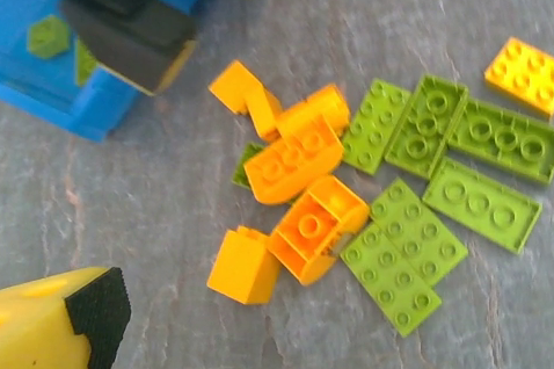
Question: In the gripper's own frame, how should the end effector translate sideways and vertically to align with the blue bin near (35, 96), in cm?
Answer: 24.5 centimeters to the left; 6.6 centimeters down

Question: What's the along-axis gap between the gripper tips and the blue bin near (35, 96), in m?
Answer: 0.254 meters

